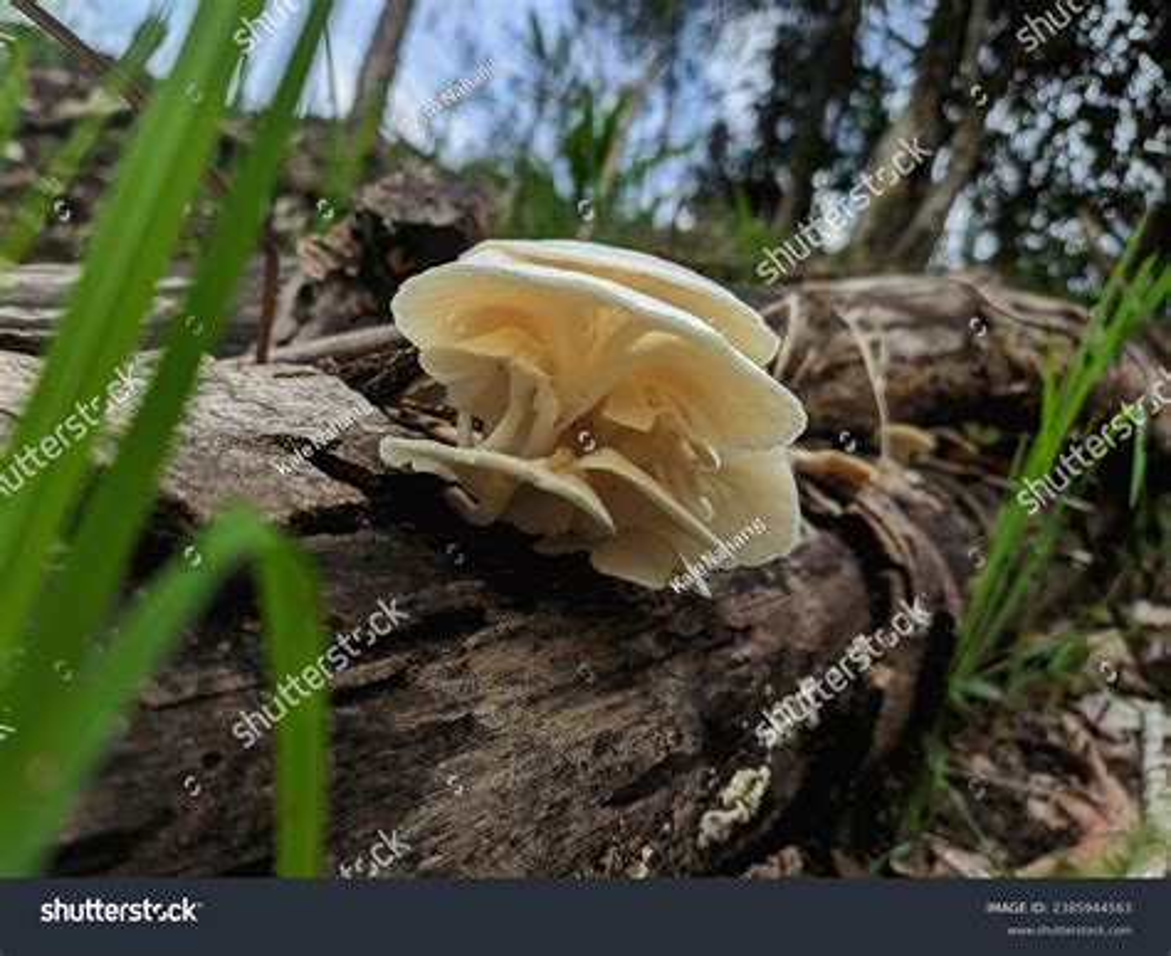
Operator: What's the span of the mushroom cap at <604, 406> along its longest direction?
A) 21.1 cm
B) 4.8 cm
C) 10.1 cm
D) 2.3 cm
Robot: C
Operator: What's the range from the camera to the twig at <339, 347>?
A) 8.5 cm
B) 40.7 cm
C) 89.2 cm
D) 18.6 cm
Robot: B
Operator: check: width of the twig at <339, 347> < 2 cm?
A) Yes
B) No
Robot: A
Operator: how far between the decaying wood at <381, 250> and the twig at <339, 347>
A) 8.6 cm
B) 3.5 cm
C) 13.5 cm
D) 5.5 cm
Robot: A
